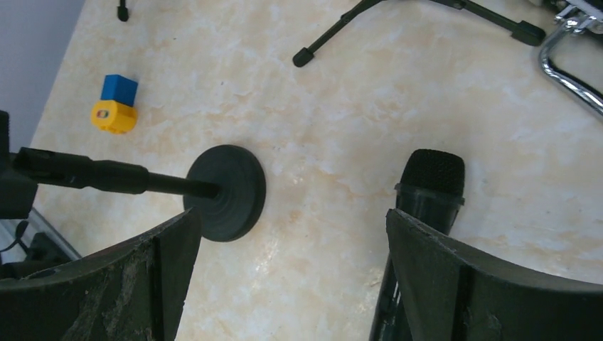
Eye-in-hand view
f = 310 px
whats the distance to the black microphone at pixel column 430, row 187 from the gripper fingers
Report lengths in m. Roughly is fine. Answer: 0.12 metres.
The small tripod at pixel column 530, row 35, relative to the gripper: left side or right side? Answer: Right.
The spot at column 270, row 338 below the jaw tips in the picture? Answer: Yes.
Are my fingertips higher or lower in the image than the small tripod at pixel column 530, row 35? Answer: Lower.
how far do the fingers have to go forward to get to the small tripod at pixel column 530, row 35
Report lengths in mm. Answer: 150 millimetres.
